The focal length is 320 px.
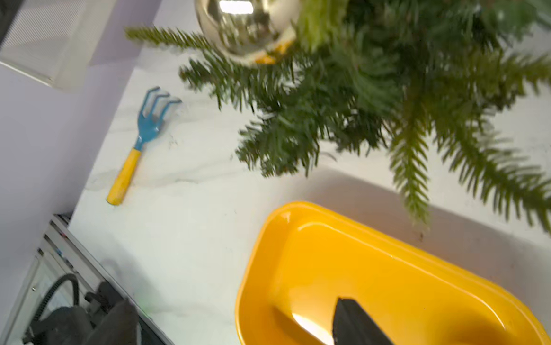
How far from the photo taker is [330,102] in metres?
0.170

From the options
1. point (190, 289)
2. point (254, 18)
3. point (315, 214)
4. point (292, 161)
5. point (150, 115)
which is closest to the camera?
point (254, 18)

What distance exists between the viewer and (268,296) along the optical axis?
0.406 m

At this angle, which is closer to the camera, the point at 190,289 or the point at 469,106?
the point at 469,106

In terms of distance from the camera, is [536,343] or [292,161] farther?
[536,343]

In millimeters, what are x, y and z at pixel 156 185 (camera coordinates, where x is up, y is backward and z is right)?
(-20, -524, -205)

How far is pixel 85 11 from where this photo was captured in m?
0.405

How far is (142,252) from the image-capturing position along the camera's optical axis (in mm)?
511

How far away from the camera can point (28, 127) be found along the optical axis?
508mm

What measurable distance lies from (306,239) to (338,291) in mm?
61

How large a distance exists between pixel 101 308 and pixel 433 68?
55.5cm

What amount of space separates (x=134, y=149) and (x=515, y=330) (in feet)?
1.730

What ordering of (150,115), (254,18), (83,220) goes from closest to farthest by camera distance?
(254,18), (150,115), (83,220)

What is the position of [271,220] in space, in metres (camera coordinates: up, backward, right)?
(-0.048, -0.366, -0.008)

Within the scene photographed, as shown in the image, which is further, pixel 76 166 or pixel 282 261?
pixel 76 166

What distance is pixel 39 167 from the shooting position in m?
0.554

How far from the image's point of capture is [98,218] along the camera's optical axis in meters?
0.566

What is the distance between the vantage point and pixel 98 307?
1.645 ft

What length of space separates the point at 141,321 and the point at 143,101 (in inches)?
13.86

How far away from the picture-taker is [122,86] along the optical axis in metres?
0.629

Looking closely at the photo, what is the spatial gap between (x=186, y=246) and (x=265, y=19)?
0.412m

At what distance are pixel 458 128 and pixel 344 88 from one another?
0.053 metres

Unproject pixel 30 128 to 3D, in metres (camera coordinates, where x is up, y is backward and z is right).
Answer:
(0.072, -0.511, -0.440)
